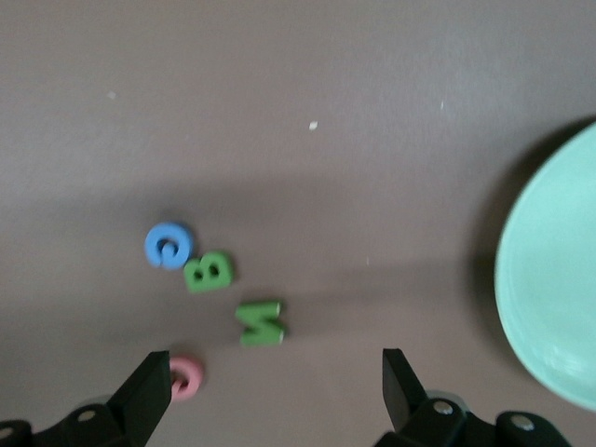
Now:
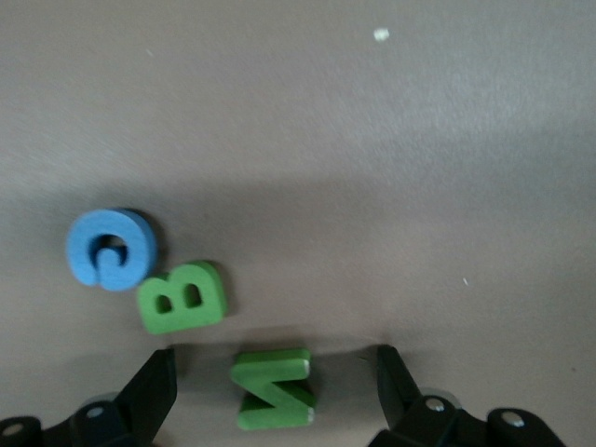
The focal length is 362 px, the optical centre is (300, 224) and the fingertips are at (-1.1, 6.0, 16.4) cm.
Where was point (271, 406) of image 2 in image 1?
[258, 334]
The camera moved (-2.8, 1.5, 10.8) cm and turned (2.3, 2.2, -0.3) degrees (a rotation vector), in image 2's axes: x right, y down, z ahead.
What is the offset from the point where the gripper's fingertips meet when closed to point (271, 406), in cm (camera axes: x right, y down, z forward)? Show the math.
Match in image 1: (258, 334)
Lens distortion: small
With the camera's turn undone = (258, 334) rotated by (-2.3, -2.2, 0.3) degrees = (243, 350)
Disparity in y = 350 - 406 = -56 px
Pixels from centre = 350 - 224 = 126 px
Depth = (focal length · move down - pixels from centre · move ahead) / disparity = (362 · 1.5 - 126 · 10.8) / (-56) = (543 - 1360.8) / (-56) = -817.8 / (-56) = 14.6 cm
Right of the camera = (x - centre x) · depth / focal length = (271 - 300) · 14.6 / 362 = -1.2 cm
Down from the camera = (y - centre y) · depth / focal length = (406 - 224) · 14.6 / 362 = 7.3 cm
From the fingertips = (right, down, depth) - fingertips = (-1.2, 7.3, 14.6) - (-1.1, 6.0, 16.4) = (-0.1, 1.3, -1.8) cm
Between the fingers? maybe
